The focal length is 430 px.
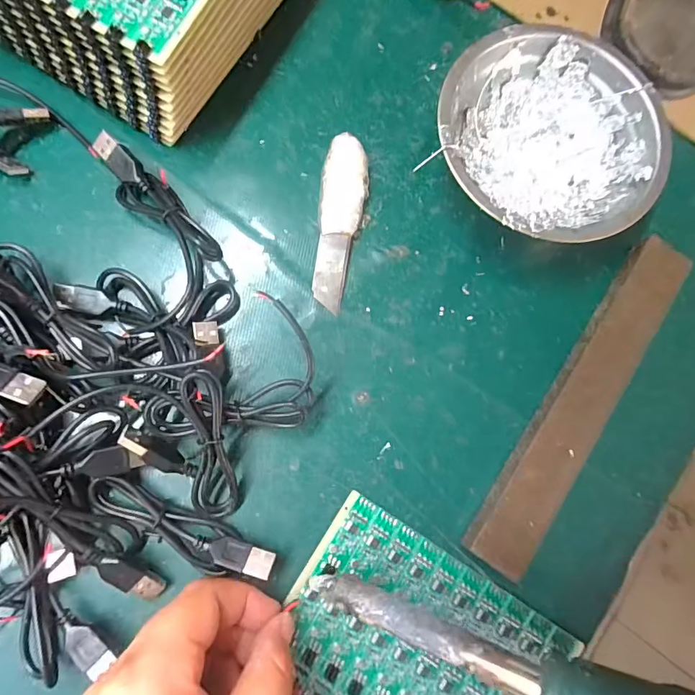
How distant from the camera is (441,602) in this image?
0.737 feet

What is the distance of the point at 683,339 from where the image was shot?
0.857ft

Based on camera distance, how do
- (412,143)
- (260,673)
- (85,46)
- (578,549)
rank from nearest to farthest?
(260,673) < (85,46) < (578,549) < (412,143)

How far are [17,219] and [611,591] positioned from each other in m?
0.379

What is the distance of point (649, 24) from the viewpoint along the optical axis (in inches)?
10.95

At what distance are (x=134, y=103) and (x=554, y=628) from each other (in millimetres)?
356

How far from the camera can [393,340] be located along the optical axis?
24.9 cm

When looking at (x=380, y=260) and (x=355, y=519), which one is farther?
(x=380, y=260)

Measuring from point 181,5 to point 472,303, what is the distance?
0.692ft

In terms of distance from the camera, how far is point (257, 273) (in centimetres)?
24.7

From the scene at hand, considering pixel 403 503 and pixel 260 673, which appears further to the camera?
pixel 403 503

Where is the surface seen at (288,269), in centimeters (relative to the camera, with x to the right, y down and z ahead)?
(-3.4, -4.5, 24.9)

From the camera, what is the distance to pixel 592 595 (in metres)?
0.231

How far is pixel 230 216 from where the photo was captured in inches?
9.92

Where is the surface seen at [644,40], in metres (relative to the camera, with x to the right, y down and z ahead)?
(0.190, -0.196, 0.277)

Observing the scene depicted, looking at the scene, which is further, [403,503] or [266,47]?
[266,47]

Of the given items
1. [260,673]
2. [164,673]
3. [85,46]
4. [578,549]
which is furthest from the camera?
[578,549]

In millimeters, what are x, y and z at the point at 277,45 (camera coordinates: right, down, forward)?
(-44, -188, 270)

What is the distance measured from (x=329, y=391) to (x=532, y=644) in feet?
0.547

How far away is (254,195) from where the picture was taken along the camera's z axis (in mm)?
256

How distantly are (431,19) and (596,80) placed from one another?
0.368ft

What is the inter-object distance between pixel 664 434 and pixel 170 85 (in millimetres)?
331

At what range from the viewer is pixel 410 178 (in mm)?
265
